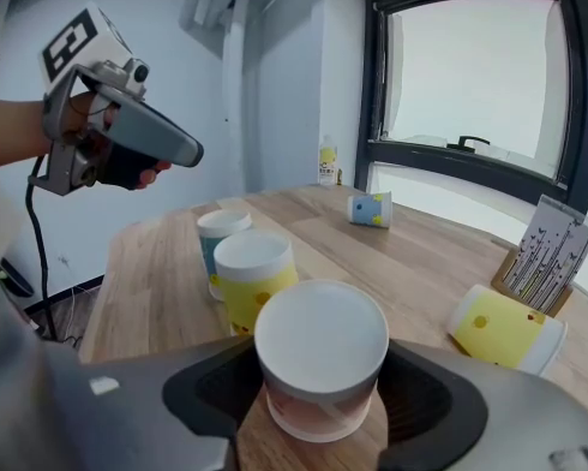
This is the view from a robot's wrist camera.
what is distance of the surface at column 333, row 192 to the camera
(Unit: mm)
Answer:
598
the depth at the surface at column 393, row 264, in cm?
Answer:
22.5
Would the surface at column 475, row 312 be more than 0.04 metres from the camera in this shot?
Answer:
Yep.
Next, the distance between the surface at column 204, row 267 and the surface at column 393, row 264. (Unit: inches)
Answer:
10.5
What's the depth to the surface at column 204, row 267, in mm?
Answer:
247
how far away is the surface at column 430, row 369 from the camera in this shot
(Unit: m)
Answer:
0.039
